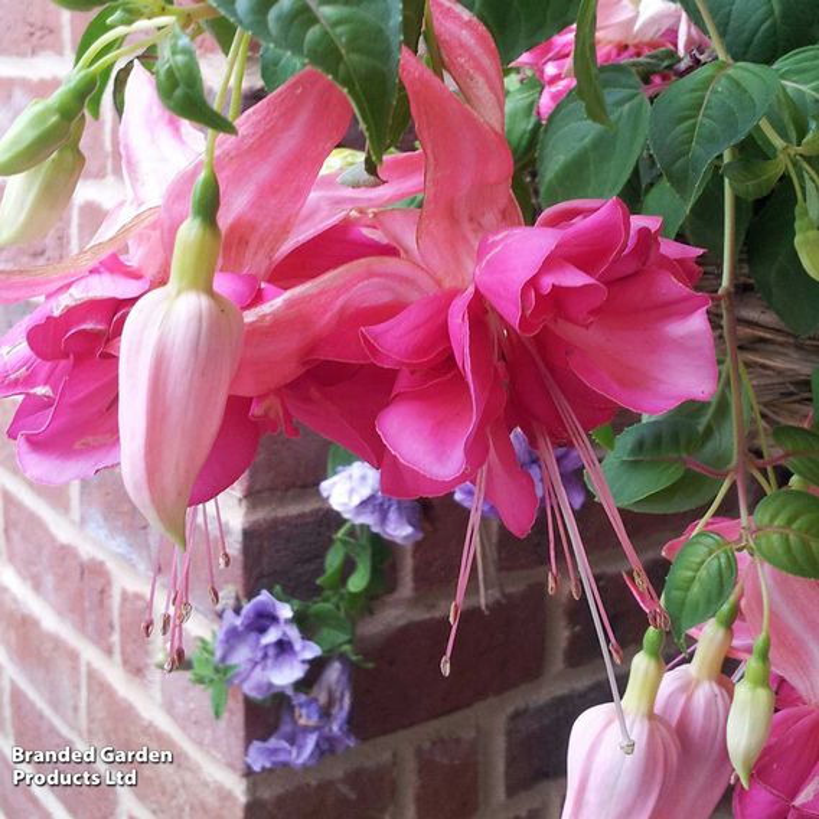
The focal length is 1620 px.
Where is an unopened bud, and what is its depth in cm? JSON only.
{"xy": [750, 713], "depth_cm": 34.9}
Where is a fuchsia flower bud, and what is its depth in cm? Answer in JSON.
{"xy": [178, 371], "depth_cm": 24.6}
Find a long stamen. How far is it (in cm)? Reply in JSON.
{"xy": [584, 580], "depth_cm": 32.8}
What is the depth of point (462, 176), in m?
0.285
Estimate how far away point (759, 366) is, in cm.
43.5
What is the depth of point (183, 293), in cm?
25.0
